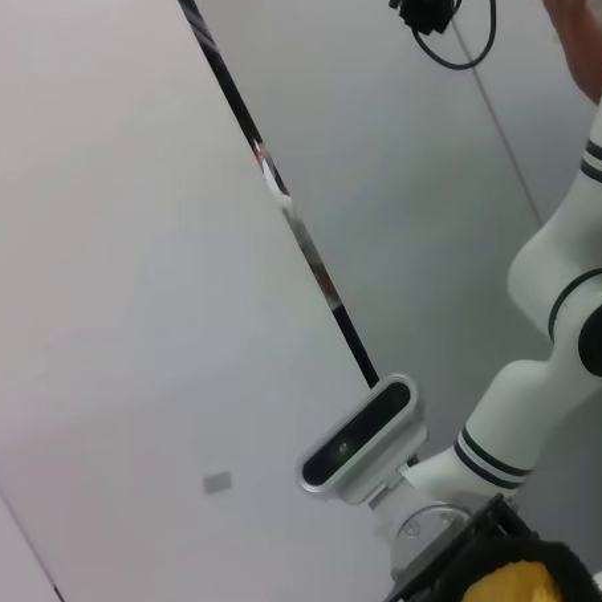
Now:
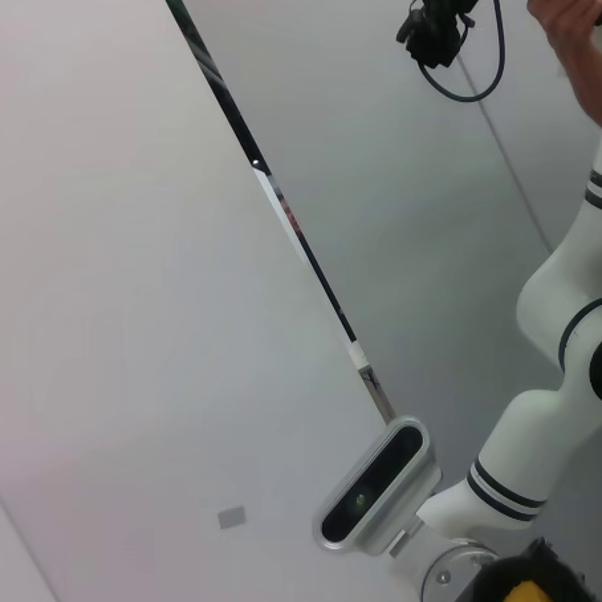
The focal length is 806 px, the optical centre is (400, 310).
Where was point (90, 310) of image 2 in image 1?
[76, 273]
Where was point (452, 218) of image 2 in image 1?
[445, 189]
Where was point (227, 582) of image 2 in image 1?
[212, 548]
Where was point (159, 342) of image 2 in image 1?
[146, 307]
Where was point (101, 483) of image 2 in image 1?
[86, 447]
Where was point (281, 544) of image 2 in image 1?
[267, 511]
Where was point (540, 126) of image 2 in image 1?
[535, 98]
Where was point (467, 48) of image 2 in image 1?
[461, 14]
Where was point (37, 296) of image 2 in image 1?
[22, 257]
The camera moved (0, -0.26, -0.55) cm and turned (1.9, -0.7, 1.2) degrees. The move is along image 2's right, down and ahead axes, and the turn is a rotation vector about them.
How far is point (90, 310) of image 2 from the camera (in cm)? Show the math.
Match in image 1: (76, 273)
Lens distortion: small
Without the rotation = (76, 273) rotated by (-1.9, 0.7, -1.2) degrees = (87, 307)
Disparity in x = 87 - 90 = -3 px, too small to triangulate
Depth by eye ≈ 82.9 cm
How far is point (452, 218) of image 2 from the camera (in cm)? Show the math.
Match in image 1: (445, 189)
Lens distortion: small
Without the rotation = (445, 189) rotated by (-1.9, 0.7, -1.2) degrees = (452, 215)
Disparity in y = 215 - 218 = -3 px, too small to triangulate
Depth by eye ≈ 138.1 cm
